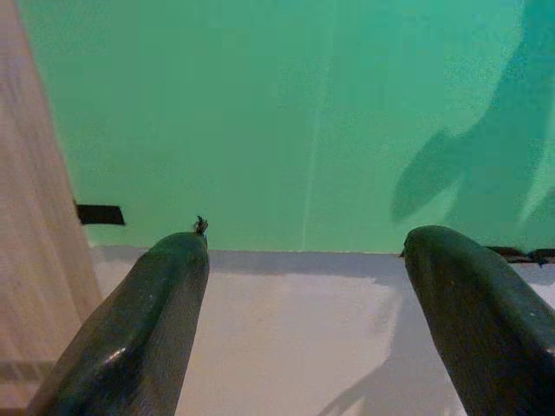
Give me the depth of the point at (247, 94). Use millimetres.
About 195 millimetres.

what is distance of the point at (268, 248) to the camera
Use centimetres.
About 25.7 centimetres from the camera.

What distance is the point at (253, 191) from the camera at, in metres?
About 0.229 metres.

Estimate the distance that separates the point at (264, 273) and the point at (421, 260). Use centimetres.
About 19.7 centimetres apart.

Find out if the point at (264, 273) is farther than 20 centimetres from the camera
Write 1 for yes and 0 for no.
1

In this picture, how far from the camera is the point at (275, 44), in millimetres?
Its depth is about 182 millimetres.

